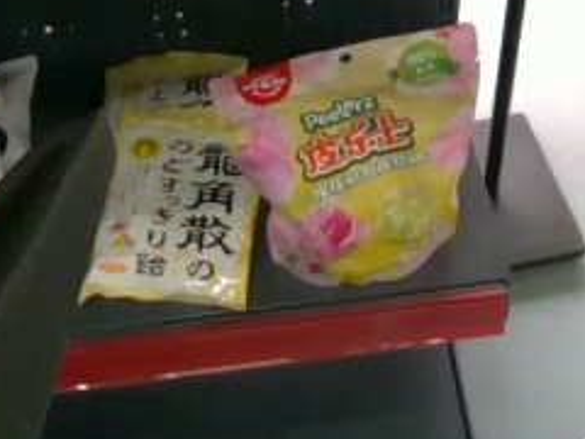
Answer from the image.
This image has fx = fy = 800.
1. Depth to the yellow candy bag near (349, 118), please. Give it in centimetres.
Close to 53.1 centimetres.
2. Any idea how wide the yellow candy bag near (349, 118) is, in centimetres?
That'd be about 15.1 centimetres.
